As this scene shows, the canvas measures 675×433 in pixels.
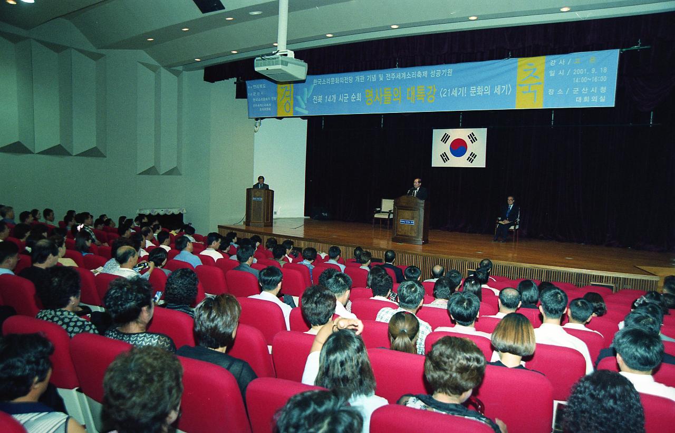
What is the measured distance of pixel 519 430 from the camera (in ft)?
6.42

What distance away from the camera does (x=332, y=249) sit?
19.8 feet

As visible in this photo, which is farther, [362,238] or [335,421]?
[362,238]

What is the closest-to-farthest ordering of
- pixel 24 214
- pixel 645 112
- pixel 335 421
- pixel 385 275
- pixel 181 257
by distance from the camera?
pixel 335 421 < pixel 385 275 < pixel 181 257 < pixel 24 214 < pixel 645 112

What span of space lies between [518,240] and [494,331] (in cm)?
910

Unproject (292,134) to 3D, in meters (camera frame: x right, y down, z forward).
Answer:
(-1.33, -2.42, 13.94)

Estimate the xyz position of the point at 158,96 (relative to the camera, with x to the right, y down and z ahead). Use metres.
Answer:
(-4.12, -2.76, 10.85)

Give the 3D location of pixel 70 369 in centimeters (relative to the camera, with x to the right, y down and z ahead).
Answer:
(-123, 71, 217)

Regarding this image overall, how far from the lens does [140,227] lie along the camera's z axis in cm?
828

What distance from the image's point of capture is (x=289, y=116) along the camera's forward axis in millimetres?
10102

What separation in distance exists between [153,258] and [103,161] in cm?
664

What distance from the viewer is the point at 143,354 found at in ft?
4.40

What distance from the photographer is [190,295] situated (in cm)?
288

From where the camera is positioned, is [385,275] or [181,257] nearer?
[385,275]

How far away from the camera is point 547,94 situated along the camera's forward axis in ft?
24.3

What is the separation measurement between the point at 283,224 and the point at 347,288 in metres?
8.67

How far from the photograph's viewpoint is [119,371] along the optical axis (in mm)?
1315

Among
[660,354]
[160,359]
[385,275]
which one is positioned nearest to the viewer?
[160,359]

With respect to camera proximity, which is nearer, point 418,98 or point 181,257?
point 181,257

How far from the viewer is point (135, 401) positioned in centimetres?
129

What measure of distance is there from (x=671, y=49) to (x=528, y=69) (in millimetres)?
1934

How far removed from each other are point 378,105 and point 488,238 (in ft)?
14.5

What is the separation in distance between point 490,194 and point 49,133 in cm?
985
